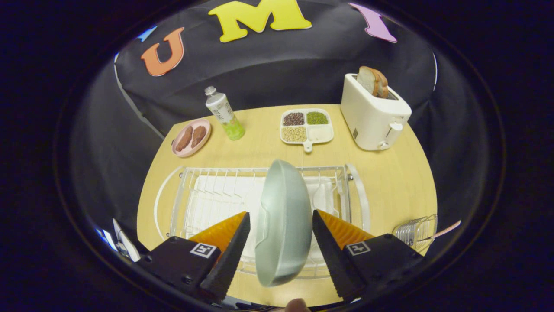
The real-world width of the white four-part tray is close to 17 centimeters.
